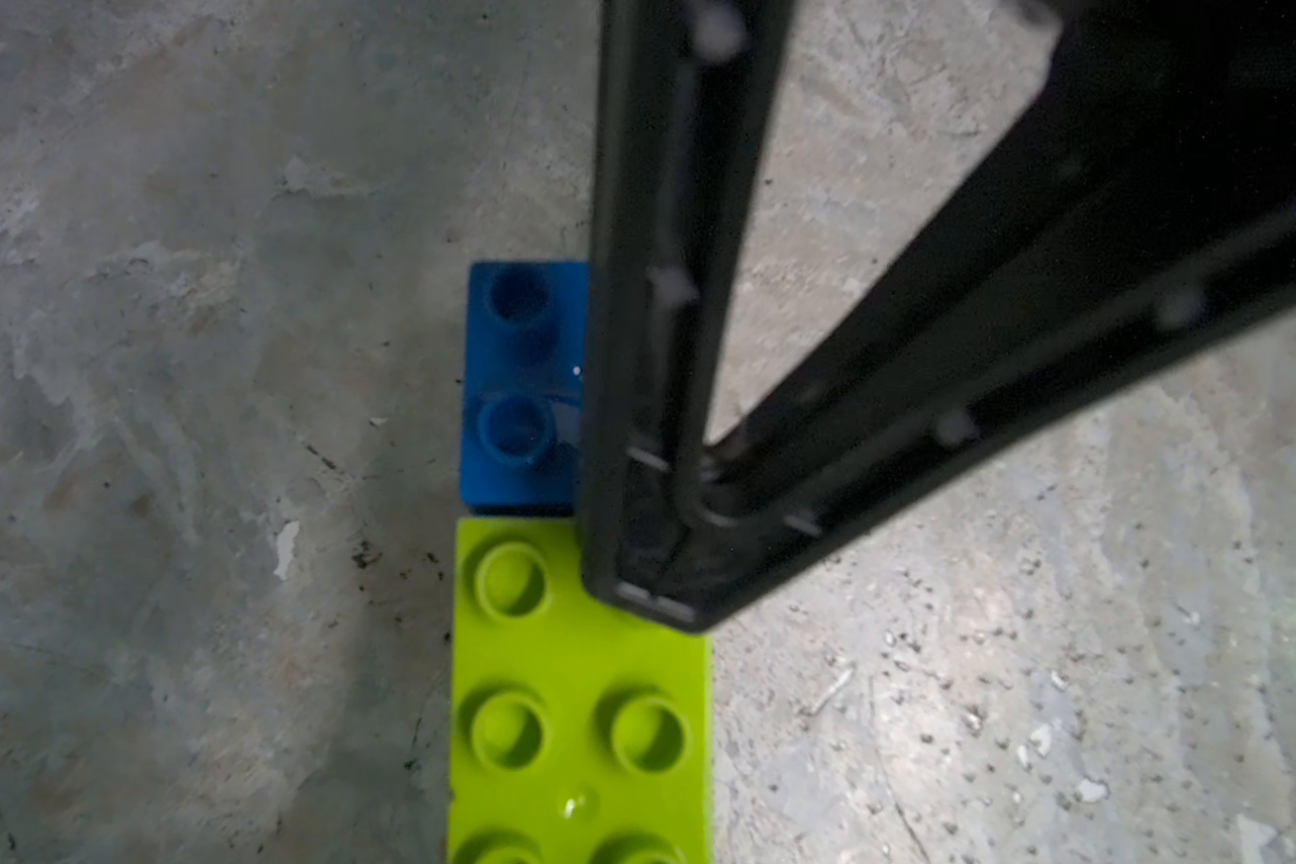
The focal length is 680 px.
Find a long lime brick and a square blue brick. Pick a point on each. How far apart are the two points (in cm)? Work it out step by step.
Long lime brick: pixel (577, 807), depth ≈ 7.9 cm
Square blue brick: pixel (517, 386), depth ≈ 9.2 cm
Offset across the image ≈ 4.9 cm
Depth offset = 9.2 − 7.9 = 1.3 cm
Straight-line distance = √(offset across the image² + depth offset²) = √(4.9² + 1.3²) = 5.1 cm
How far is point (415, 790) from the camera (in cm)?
13.5
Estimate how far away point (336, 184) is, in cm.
15.7
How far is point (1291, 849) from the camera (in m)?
0.133
